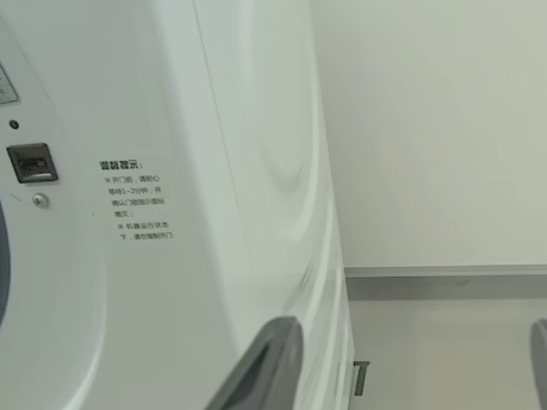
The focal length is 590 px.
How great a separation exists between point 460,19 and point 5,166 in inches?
24.68

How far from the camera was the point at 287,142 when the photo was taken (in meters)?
0.502

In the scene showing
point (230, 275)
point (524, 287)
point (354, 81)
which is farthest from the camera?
point (524, 287)

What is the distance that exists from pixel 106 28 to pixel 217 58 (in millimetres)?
69

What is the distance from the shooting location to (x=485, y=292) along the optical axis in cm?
98.5

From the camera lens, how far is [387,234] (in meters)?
0.939

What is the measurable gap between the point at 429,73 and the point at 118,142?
606 millimetres

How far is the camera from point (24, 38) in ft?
0.985

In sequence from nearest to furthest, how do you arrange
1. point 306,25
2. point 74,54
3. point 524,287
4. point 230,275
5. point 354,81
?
1. point 74,54
2. point 230,275
3. point 306,25
4. point 354,81
5. point 524,287

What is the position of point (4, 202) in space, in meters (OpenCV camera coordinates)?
(-0.146, 0.000, 0.358)

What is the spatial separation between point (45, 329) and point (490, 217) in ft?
2.269

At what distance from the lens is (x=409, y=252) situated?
3.092 feet

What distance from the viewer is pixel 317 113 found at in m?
0.670

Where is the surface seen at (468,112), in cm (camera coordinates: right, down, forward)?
(28.0, -13.5, 82.8)

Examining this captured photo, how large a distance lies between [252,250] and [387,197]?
567mm

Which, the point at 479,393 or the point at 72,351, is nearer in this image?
the point at 72,351

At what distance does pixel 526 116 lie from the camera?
80.9cm

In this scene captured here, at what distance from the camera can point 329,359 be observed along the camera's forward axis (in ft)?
2.081

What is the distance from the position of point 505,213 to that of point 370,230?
219 millimetres

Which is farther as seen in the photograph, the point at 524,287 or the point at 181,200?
the point at 524,287

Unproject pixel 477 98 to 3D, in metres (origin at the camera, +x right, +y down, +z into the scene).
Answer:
(0.288, -0.153, 0.817)

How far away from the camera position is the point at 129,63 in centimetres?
29.7
